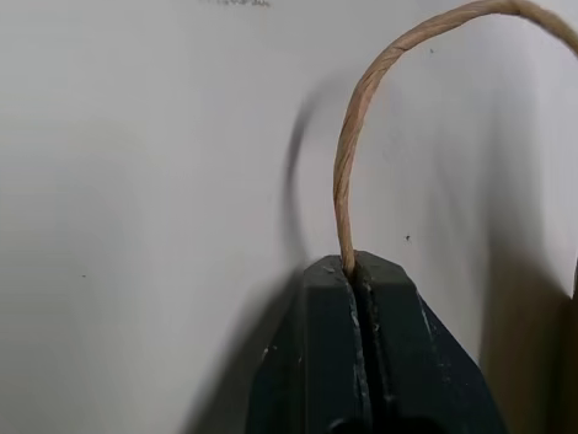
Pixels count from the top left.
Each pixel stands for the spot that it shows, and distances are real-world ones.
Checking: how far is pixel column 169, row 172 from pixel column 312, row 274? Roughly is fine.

approximately 3 cm

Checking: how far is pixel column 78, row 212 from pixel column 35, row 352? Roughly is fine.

approximately 2 cm

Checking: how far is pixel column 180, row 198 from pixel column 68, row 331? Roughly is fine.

approximately 3 cm

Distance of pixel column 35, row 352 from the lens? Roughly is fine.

approximately 7 cm

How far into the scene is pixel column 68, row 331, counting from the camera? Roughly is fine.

approximately 7 cm

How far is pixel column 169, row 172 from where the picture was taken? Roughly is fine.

approximately 8 cm

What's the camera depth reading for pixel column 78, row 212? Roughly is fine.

approximately 7 cm

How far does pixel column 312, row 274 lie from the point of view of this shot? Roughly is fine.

approximately 9 cm

